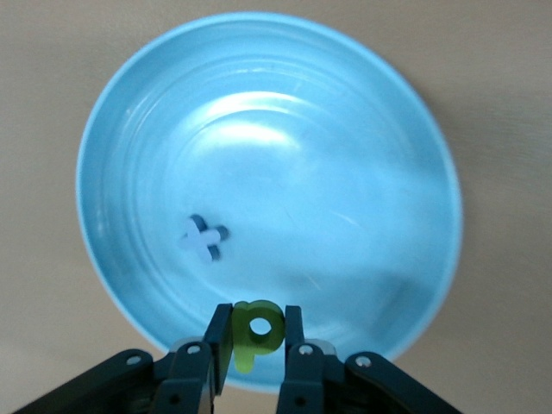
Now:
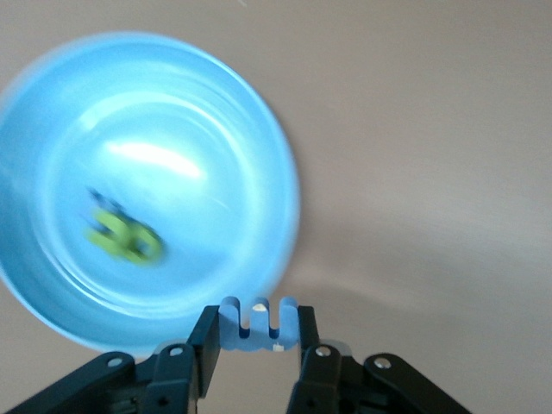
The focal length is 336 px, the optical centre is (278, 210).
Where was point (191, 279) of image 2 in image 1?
[314, 303]
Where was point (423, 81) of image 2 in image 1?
out of view
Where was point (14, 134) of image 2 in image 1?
[100, 164]
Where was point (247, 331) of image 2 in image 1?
moved
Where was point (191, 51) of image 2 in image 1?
[290, 21]
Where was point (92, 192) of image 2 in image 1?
[192, 214]
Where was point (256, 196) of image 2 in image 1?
[391, 206]
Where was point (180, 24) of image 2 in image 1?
out of view
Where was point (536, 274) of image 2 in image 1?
out of view
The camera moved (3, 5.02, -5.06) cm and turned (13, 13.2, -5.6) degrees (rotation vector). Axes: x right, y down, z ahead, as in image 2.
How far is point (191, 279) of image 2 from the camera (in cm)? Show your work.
Match in image 1: (314, 303)
Lens distortion: small
Without the rotation = (314, 303) rotated by (-13, -13.2, 5.6) degrees = (221, 393)
Disparity in y = 393 - 279 = 114 px
Pixels from centre = 393 - 210 = 183 px
Depth = (focal length * move down - pixels from centre * move ahead) / disparity = (336 * 5.02 - 183 * (-5.06)) / 114 = (1686.72 - (-925.98)) / 114 = 2612.7 / 114 = 22.9 cm
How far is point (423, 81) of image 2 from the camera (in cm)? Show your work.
Match in image 1: out of view, so can't triangulate
Depth ~ 22.7 cm
